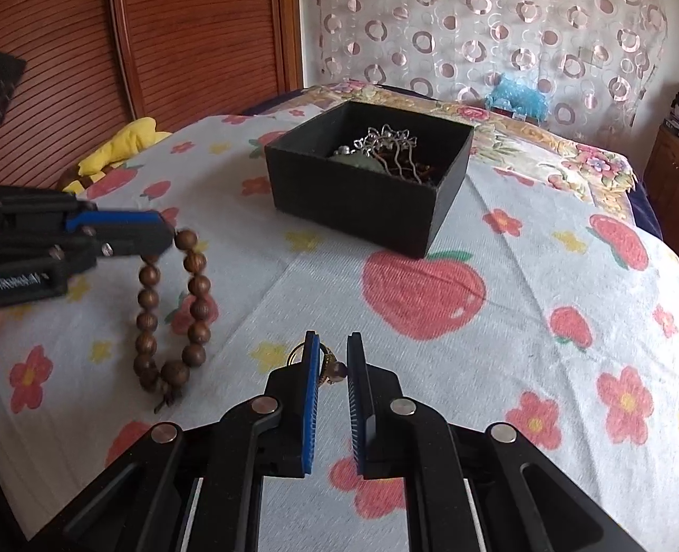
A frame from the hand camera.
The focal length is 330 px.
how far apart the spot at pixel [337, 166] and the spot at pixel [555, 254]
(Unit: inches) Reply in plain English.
Measured point to point, the spot at pixel [337, 166] and the spot at pixel [555, 254] are 7.2 inches apart.
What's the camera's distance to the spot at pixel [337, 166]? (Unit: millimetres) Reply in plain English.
The distance from the camera to the spot at pixel [337, 166] is 196 millimetres.
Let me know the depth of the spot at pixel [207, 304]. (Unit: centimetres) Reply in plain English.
The estimated depth of the spot at pixel [207, 304] from the camera is 17.8 centimetres.
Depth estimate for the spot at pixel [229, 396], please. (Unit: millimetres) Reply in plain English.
From where the picture was taken, the spot at pixel [229, 396] is about 152 millimetres away.
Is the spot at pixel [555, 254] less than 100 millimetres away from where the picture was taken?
No.
